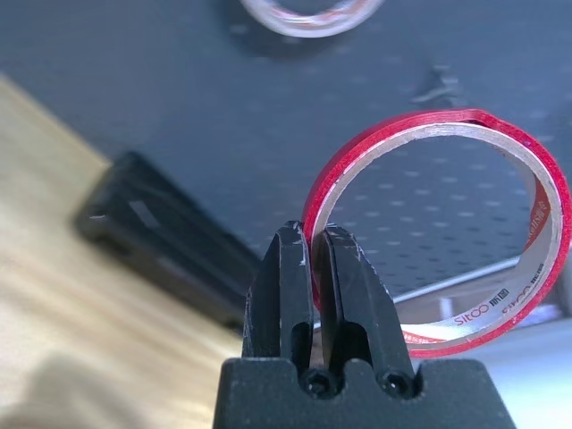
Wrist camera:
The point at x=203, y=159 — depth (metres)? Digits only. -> 0.301
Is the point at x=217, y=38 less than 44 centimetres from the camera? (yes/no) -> yes
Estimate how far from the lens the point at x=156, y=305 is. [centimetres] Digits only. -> 27.6
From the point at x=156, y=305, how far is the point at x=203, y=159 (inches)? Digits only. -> 4.9
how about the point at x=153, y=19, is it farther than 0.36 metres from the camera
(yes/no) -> no
